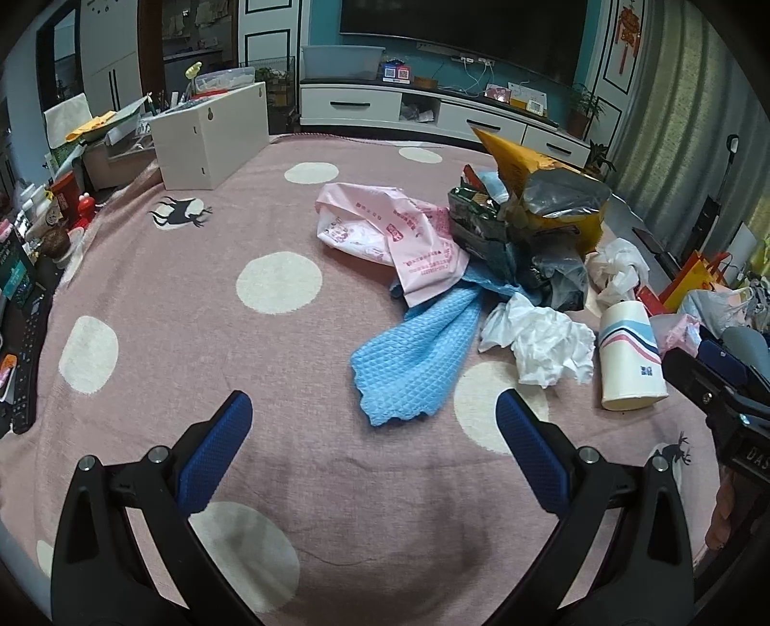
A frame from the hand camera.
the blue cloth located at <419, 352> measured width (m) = 0.052
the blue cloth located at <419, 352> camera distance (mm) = 183
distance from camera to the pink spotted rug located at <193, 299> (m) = 0.207
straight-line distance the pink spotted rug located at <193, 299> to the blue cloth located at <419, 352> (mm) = 180
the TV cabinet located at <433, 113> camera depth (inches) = 60.0
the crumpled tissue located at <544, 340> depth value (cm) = 16.4
